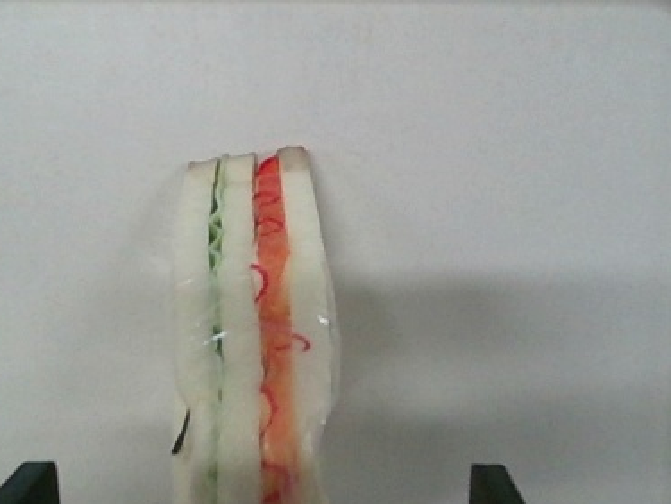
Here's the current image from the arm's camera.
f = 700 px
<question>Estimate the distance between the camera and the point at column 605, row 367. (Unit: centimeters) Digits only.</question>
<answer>29.6</answer>
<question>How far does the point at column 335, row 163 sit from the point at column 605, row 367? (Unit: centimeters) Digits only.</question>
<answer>14.4</answer>
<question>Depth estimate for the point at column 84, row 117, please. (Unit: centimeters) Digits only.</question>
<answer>26.3</answer>
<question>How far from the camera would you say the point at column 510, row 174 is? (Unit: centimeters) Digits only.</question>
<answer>28.1</answer>
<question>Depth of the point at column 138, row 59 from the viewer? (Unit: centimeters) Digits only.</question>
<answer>26.3</answer>
